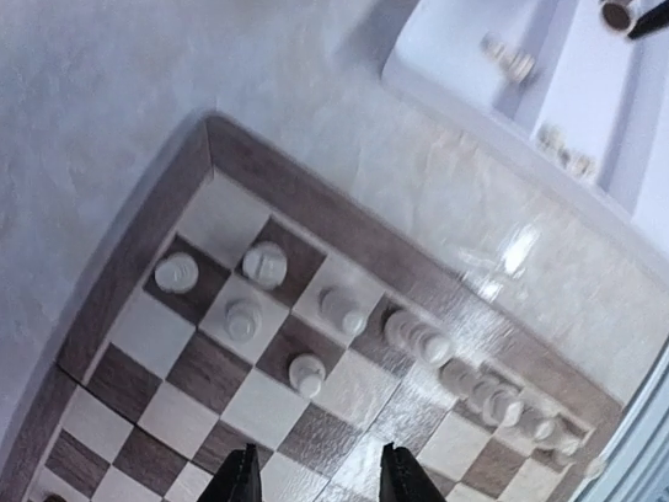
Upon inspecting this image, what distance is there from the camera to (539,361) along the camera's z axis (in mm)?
205

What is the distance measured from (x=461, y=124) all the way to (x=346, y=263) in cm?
9.8

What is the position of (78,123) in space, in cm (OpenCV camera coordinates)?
(-13.8, -7.0, 20.1)

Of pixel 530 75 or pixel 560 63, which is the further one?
pixel 530 75

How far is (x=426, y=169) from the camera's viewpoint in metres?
0.22

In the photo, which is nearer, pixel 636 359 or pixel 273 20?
pixel 273 20

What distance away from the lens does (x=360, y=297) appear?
0.634ft

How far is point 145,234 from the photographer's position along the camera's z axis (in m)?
0.18

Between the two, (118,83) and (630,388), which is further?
(630,388)

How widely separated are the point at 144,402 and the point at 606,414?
25.4cm

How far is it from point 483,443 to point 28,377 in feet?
0.82

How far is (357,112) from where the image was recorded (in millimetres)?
219

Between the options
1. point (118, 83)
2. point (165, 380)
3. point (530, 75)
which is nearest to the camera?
point (165, 380)

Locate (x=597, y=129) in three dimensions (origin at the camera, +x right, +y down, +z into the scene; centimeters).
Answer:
(16.7, -7.6, 23.4)

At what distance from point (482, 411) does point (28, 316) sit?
247mm

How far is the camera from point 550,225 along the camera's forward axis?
0.762ft

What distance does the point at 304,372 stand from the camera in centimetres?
18.9

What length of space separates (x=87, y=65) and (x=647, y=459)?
1.506 ft

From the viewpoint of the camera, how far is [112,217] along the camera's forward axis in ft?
0.67

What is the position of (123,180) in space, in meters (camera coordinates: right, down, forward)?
(-0.108, -0.037, 0.204)

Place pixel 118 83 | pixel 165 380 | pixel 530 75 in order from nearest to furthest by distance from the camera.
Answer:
1. pixel 165 380
2. pixel 118 83
3. pixel 530 75

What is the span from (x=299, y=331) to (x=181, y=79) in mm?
143

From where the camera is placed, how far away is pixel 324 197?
0.19 metres
